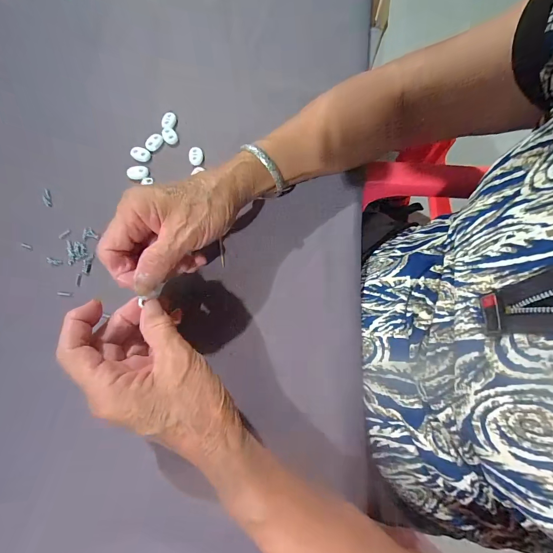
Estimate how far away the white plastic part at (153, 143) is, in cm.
33.6
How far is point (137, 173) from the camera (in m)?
0.319
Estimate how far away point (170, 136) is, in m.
0.337
